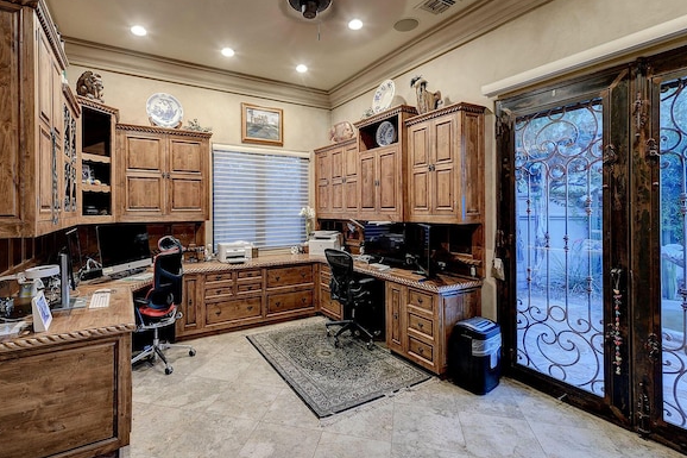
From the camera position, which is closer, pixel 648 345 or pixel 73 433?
pixel 73 433

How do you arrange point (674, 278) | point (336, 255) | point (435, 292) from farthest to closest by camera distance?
point (336, 255)
point (435, 292)
point (674, 278)

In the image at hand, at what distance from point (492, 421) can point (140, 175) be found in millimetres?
4264

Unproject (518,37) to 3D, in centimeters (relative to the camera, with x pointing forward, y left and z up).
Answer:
(317, -152, 167)

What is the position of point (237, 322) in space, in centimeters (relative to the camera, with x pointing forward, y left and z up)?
(440, 135, -119)

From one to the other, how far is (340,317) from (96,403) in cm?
287

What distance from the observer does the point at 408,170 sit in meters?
3.91

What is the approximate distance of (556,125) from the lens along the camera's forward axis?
9.49 ft

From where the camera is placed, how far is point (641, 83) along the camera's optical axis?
7.89 ft

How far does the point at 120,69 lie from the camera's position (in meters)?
4.28

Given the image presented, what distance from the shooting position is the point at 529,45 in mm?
3092

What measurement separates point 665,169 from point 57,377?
3.87m

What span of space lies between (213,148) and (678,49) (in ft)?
15.3

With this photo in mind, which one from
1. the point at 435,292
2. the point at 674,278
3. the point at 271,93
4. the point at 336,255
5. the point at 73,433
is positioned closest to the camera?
the point at 73,433

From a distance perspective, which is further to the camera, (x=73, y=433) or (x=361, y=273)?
(x=361, y=273)

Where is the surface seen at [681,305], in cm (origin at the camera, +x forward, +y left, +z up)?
(229, -214, -48)

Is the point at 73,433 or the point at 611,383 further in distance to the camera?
the point at 611,383

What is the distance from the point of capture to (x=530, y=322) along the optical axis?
123 inches

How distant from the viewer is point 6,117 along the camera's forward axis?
1670 mm

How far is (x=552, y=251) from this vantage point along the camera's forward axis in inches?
116

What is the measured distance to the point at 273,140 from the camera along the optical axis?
212 inches

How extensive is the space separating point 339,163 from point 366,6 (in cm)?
204

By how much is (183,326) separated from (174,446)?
199cm
